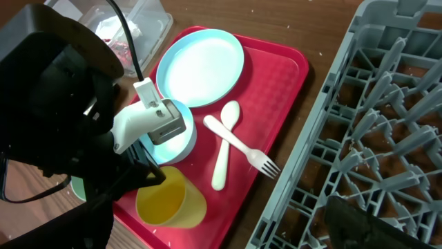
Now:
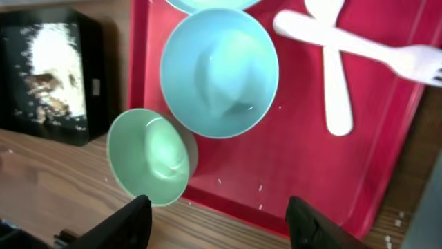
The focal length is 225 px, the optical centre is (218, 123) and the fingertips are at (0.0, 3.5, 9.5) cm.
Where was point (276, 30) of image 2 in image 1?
[204, 124]
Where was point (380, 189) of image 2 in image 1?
[224, 232]
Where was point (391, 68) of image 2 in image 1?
[247, 158]
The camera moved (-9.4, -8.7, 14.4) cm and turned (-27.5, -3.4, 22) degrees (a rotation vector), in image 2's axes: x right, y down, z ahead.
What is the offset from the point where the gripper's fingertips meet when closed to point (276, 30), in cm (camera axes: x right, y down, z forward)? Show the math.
Same point in image 1: (204, 124)
Lens distortion: small
With the camera's turn undone = (204, 124) rotated by (27.5, 3.4, -22) degrees = (196, 14)
Shift in x = 196 − 276 = -80 px
Pixels from centre = 196 − 218 = -22 px
Depth = (focal length × move right − pixels from centre × move ahead) ÷ shift = (225 × (-9.4) − (-22) × 14.4) ÷ (-80) = (-2115 − (-316.8)) ÷ (-80) = -1798.2 ÷ (-80) = 22.5 cm
Right of the camera = (x − centre x) × depth ÷ focal length = (276 − 218) × 22.5 ÷ 225 = 5.8 cm
Down from the camera = (y − centre y) × depth ÷ focal length = (30 − 123) × 22.5 ÷ 225 = -9.3 cm
From the fingertips = (right, down, depth) − fingertips = (5.8, -9.3, 22.5) − (0.0, 3.5, 9.5) = (5.8, -12.8, 13.0) cm
If I closed now, would that point be between the fingertips? no
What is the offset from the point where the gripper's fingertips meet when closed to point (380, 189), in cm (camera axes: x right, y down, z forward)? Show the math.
Same point in image 1: (224, 232)
Lens distortion: small
With the camera's turn undone = (224, 232) rotated by (27.5, 3.4, -22) degrees = (253, 108)
Shift in x = 253 − 380 = -127 px
Pixels from centre = 253 − 218 = 35 px
Depth = (focal length × move right − pixels from centre × move ahead) ÷ shift = (225 × (-9.4) − 35 × 14.4) ÷ (-127) = (-2115 − 504) ÷ (-127) = -2619 ÷ (-127) = 20.6 cm
Right of the camera ≈ 15.1 cm
Down from the camera ≈ 6.1 cm
From the fingertips = (right, down, depth) − fingertips = (15.1, 6.1, 20.6) − (0.0, 3.5, 9.5) = (15.1, 2.6, 11.1) cm
If I closed now, would that point be between the fingertips? no
